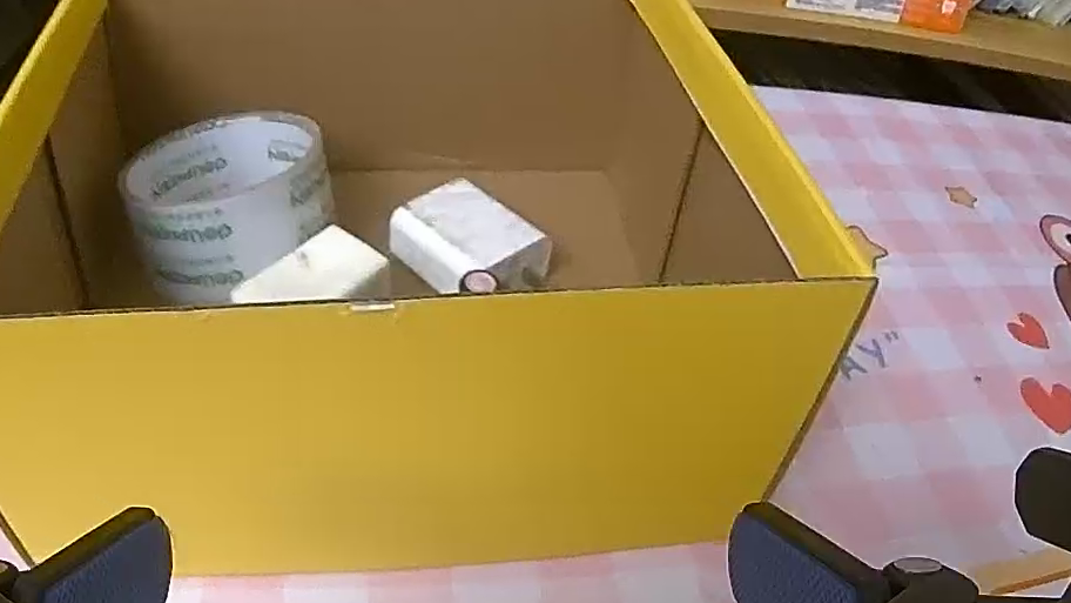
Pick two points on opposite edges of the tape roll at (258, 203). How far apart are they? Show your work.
Physical span ≈ 7.4 cm
Opposite edges: (136, 237), (326, 176)
Span in the image = √((326 - 136)² + (237 - 176)²) = 200 px
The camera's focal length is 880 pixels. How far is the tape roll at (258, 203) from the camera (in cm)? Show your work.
Depth = focal length × physical span / span in the image = 880 × 7.4 / 200 = 32.6 cm
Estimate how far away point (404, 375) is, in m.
0.199
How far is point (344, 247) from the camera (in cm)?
31.0
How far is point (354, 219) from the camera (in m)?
0.386
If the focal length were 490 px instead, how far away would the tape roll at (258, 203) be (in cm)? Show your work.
Depth = focal length × physical span / span in the image = 490 × 7.4 / 200 = 18.1 cm
